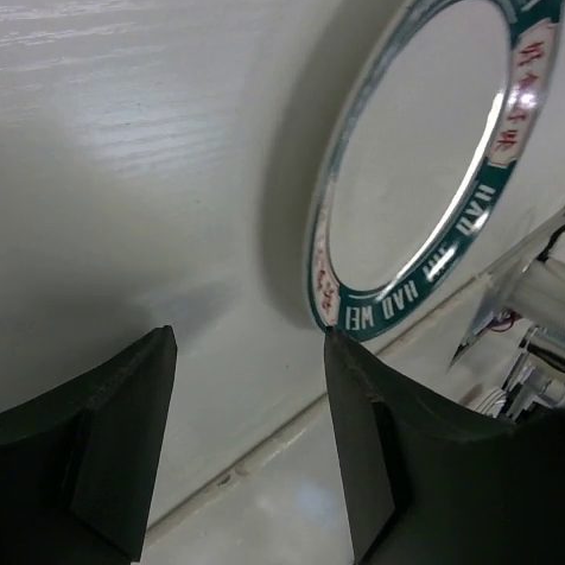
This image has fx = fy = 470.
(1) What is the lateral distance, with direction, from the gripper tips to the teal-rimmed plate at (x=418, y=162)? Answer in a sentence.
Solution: Taken left-right from the claw, the teal-rimmed plate at (x=418, y=162) is located 0.076 m to the right.
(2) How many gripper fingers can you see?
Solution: Two.
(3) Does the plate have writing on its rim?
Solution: Yes, there is writing around the plate's rim.
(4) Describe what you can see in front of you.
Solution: A white plate with a patterned green rim, bearing white letters and red characters, rests on a pale, glossy surface. My two dark gripper fingers reach in from the bottom of the view. Beyond the surface's edge, on the right, there are some shiny metallic objects that are only partly visible.
